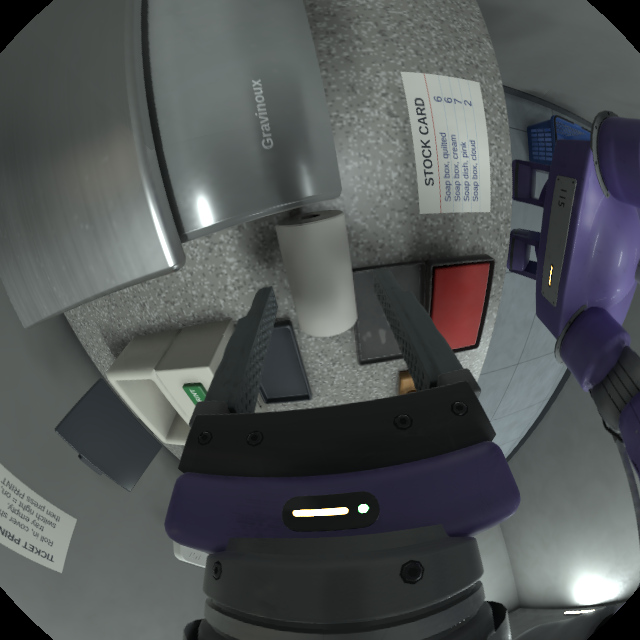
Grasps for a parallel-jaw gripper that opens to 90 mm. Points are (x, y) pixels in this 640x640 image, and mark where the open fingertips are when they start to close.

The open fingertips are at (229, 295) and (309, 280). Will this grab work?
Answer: No

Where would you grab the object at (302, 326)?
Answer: [[276, 276], [364, 262]]

